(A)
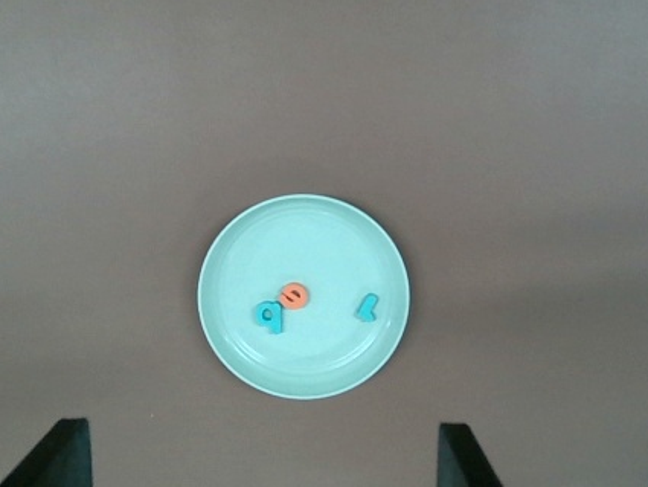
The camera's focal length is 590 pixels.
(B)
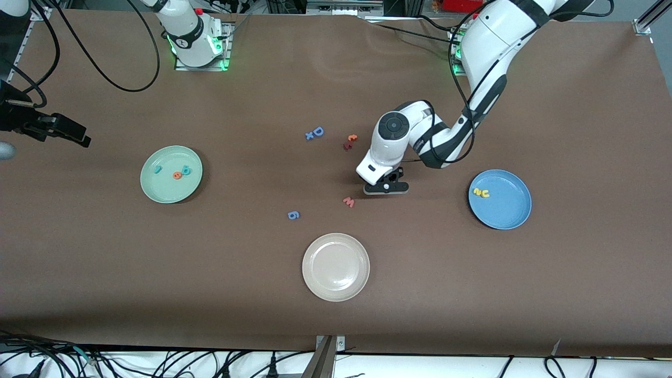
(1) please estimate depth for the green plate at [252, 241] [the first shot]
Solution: 56.4 centimeters
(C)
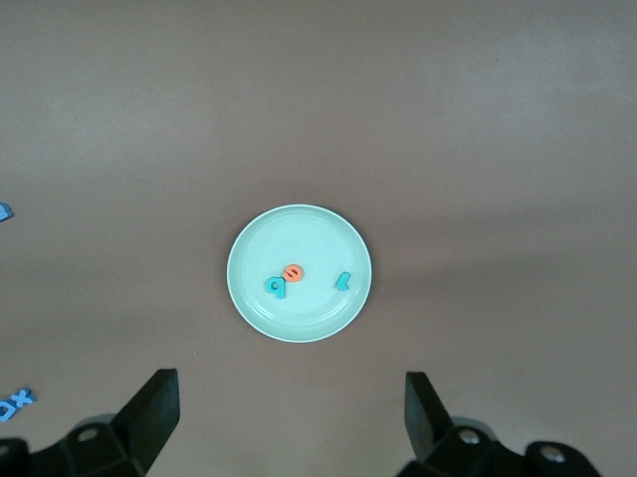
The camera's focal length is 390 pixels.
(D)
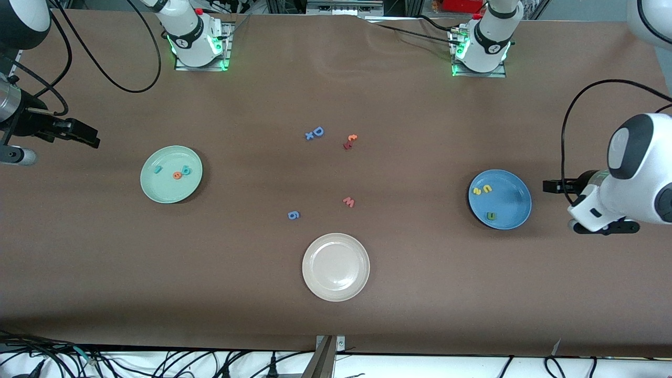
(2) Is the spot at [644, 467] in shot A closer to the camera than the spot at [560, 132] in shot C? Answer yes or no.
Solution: no
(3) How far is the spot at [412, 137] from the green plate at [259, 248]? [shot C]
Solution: 26.0 centimeters
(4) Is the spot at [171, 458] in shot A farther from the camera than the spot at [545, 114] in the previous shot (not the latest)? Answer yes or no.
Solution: yes
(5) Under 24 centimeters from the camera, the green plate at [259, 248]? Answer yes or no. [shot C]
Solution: no
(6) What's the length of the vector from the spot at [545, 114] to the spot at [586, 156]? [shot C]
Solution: 8.7 centimeters
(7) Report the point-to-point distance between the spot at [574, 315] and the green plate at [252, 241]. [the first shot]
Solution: 32.3 centimeters
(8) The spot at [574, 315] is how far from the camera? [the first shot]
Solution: 58.7 centimeters
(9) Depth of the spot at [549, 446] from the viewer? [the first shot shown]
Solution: 61.4 centimeters
